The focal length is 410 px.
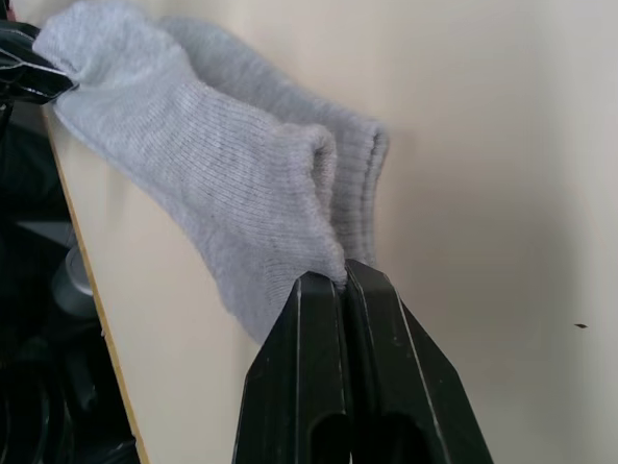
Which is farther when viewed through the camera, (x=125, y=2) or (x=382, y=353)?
(x=125, y=2)

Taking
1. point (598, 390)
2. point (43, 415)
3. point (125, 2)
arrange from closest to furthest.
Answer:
point (598, 390) → point (125, 2) → point (43, 415)

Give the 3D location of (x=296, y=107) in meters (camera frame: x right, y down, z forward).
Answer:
(-0.004, -0.042, 0.139)

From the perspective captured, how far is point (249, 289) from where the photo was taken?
0.110 metres

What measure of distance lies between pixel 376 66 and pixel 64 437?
0.348 metres

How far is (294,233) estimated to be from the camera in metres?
0.091

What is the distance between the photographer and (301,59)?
0.560ft

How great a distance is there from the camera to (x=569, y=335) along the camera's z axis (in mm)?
112

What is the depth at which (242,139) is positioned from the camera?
0.107 m

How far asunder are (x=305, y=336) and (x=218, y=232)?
0.188ft

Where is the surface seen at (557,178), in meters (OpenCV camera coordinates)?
(0.073, -0.016, 0.118)

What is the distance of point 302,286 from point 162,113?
0.091 metres

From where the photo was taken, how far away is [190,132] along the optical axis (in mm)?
122

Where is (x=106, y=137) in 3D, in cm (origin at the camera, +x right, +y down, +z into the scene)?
(-7.9, -3.7, 15.9)

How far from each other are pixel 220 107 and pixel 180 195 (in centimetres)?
2.9

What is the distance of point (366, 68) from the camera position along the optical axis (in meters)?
0.151

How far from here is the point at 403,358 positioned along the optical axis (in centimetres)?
6.2

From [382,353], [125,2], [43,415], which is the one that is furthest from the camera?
[43,415]

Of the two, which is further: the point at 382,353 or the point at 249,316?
the point at 249,316

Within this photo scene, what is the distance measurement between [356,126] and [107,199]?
0.178 metres

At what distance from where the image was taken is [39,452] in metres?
0.304

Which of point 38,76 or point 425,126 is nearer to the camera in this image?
point 425,126
